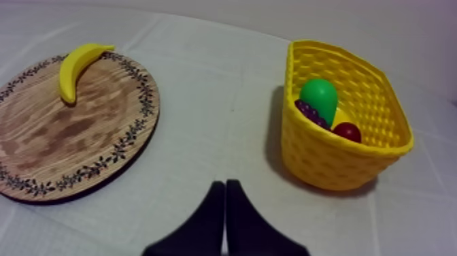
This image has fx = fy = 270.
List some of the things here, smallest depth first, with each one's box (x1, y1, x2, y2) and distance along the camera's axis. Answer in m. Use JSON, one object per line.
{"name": "yellow basket", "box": [282, 41, 413, 191], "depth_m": 0.276}
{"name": "round wooden board", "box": [0, 52, 160, 202], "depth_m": 0.282}
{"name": "purple grape bunch", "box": [294, 99, 330, 130], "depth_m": 0.335}
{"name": "yellow banana", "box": [59, 44, 115, 103], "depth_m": 0.348}
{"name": "red toy fruit", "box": [333, 123, 362, 143], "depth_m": 0.362}
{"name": "green toy fruit", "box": [300, 78, 338, 127], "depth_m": 0.388}

